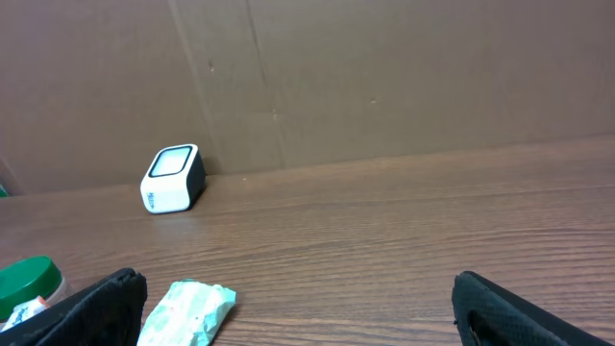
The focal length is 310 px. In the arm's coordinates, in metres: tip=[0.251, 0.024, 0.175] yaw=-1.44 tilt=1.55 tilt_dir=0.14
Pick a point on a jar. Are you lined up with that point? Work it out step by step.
Jar: pixel (33, 279)
Going straight down, the gripper lands: below the image
Error right in the image ≈ -0.293 m
Error up in the image ≈ 0.157 m
Image right, in the arm's axes = (cos(yaw), sin(yaw)) = (cos(-1.44), sin(-1.44)) = (0.130, -0.991)
Image up, in the arm's axes = (-sin(yaw), cos(yaw)) = (0.991, 0.130)
Move = error right × image right + error up × image up = -0.293 × (0.130, -0.991) + 0.157 × (0.991, 0.130) = (0.117, 0.311) m
Target = tip + move = (0.251, 0.024) + (0.117, 0.311) = (0.368, 0.335) m
Distance to move = √(0.117² + 0.311²) = 0.332 m
Lined up (within 0.02 m)? 0.332 ≥ 0.02, so no
